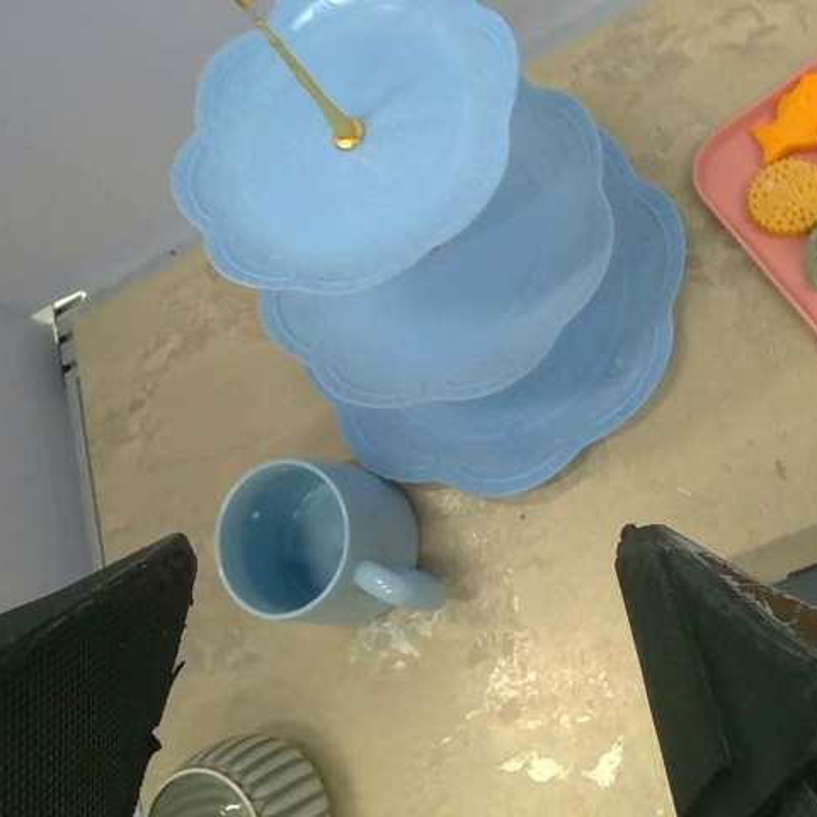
Which of left or right would make the claim 'the top tier isn't on the gripper's ___' a lie, judging by the camera view? Return JSON.
Answer: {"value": "left"}
Would an arrow drawn from the gripper pointing toward the top tier aim to the left or right? Return JSON.
Answer: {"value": "left"}
